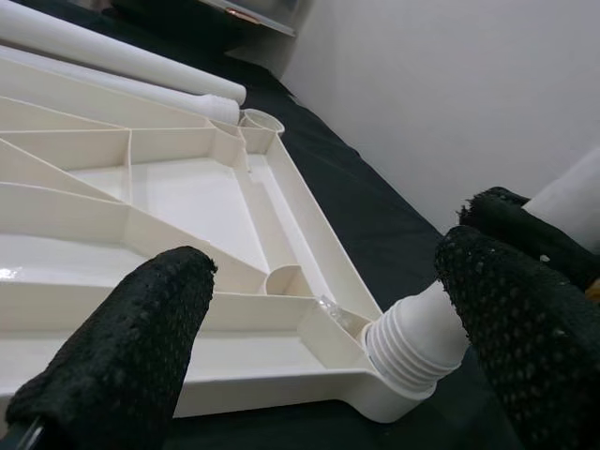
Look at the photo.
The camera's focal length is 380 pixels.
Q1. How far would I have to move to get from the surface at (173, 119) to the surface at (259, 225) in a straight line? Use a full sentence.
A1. The actual distance between the surface at (173, 119) and the surface at (259, 225) is close to 15.8 cm.

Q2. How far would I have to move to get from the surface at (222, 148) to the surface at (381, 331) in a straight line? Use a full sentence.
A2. The actual distance between the surface at (222, 148) and the surface at (381, 331) is close to 28.5 cm.

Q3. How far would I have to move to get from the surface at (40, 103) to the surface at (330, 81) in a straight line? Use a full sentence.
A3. The actual distance between the surface at (40, 103) and the surface at (330, 81) is close to 58.4 cm.

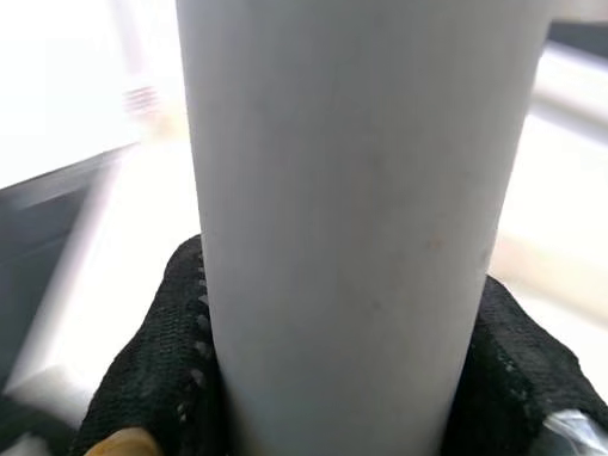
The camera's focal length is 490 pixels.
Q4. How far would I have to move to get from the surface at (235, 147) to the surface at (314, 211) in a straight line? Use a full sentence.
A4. The actual distance between the surface at (235, 147) and the surface at (314, 211) is close to 1.0 cm.

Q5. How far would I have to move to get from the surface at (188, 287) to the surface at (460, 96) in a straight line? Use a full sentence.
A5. The actual distance between the surface at (188, 287) and the surface at (460, 96) is close to 4.4 cm.

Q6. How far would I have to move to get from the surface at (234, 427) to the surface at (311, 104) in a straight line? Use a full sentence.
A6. The actual distance between the surface at (234, 427) and the surface at (311, 104) is close to 4.4 cm.

